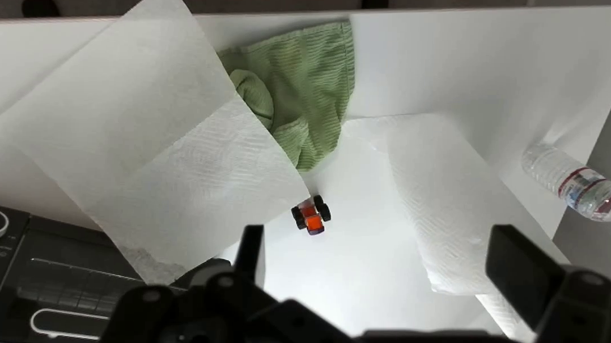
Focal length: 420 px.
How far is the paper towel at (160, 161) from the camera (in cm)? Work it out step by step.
True size ≈ 29.8 cm
Endpoints: (76, 53), (227, 246)
Size in the image = √((227 - 76)² + (246 - 53)²) = 245 px
Depth = focal length · true size / size in the image = 420 · 29.8 / 245 = 51.1 cm
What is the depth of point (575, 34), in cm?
63.5
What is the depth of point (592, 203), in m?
0.65
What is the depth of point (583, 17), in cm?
62.3
